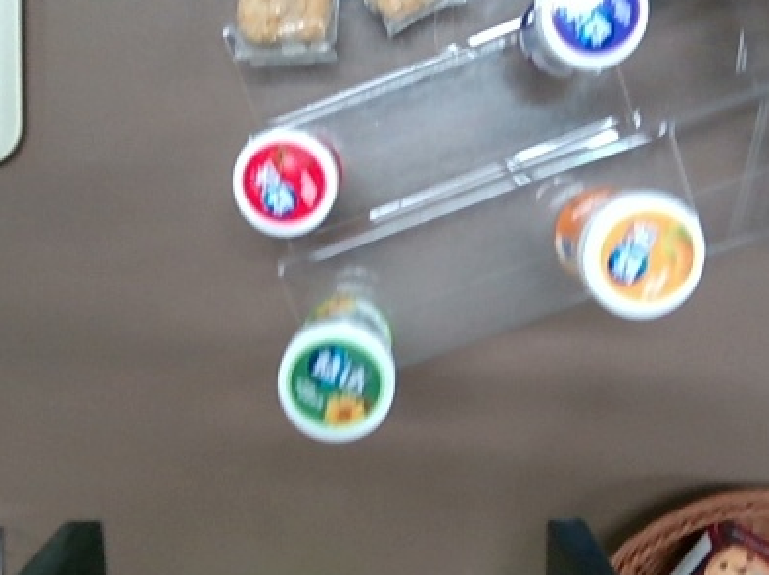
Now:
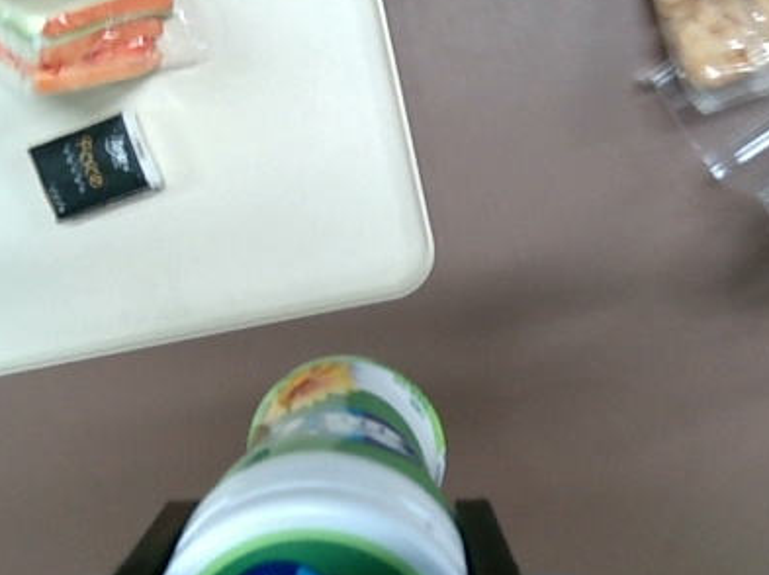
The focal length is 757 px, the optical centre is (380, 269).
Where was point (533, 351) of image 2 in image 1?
[95, 249]
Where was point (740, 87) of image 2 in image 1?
[275, 48]
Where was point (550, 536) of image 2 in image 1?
[80, 426]
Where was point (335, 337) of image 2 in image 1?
out of view
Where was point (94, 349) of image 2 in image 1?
out of view
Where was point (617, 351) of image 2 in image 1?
[168, 268]
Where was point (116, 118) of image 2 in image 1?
out of view
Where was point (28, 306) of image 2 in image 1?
out of view
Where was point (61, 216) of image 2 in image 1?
out of view
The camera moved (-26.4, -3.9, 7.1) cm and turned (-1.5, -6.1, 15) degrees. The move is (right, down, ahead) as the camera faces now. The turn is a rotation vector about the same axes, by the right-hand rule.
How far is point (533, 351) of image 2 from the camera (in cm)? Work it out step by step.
Match in image 1: (95, 249)
Lens distortion: small
Corrected for the turn = (95, 249) rotated by (1.5, 6.1, -15) degrees = (185, 292)
Parallax in x = 185 - 533 = -348 px
Pixels from centre = 185 - 380 = -195 px
Depth = (focal length * move right - pixels from centre * move ahead) / parallax = (757 * (-26.4) - (-195) * 7.1) / (-348) = (-19984.8 - (-1384.5)) / (-348) = -18600.3 / (-348) = 53.4 cm
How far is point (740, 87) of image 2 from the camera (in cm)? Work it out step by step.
Match in image 1: (275, 48)
Lens distortion: small
Corrected for the turn = (275, 48) rotated by (1.5, 6.1, -15) degrees = (299, 54)
Parallax in x = 299 - 740 = -441 px
Pixels from centre = 299 - 380 = -81 px
Depth = (focal length * move right - pixels from centre * move ahead) / parallax = (757 * (-26.4) - (-81) * 7.1) / (-441) = (-19984.8 - (-575.1)) / (-441) = -19409.7 / (-441) = 44.0 cm
